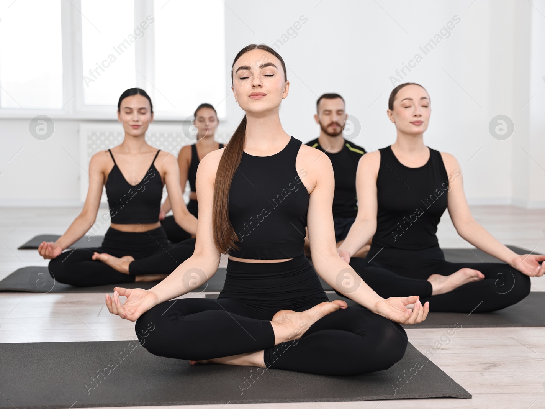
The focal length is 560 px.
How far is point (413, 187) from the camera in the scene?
7.57 ft

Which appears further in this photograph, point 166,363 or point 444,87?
point 444,87

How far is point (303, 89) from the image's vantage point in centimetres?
596

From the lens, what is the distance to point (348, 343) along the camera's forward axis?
1.43 meters

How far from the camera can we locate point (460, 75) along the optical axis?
6069 millimetres

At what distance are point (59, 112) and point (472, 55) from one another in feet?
14.5

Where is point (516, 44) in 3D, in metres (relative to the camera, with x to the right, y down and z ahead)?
(2.59, -1.70, 5.96)

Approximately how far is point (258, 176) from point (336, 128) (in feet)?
6.14

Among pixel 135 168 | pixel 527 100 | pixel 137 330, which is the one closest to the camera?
pixel 137 330

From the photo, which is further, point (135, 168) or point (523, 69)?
point (523, 69)

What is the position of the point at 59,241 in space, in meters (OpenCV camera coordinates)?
(-0.96, 0.17, 2.53)

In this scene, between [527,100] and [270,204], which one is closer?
[270,204]

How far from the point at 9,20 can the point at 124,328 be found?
4.93 metres

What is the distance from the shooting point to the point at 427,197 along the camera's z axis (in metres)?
2.28

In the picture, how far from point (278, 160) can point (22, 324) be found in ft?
3.72

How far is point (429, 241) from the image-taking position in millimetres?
2352

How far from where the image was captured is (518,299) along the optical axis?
2.14 m

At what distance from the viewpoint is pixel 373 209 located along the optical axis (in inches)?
90.3

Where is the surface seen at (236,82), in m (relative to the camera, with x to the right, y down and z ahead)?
(-0.10, -0.34, 1.57)

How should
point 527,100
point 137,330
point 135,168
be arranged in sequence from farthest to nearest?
point 527,100, point 135,168, point 137,330

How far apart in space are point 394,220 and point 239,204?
970 millimetres

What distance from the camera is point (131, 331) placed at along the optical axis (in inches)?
76.7

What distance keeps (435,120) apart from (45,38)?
4.19 m
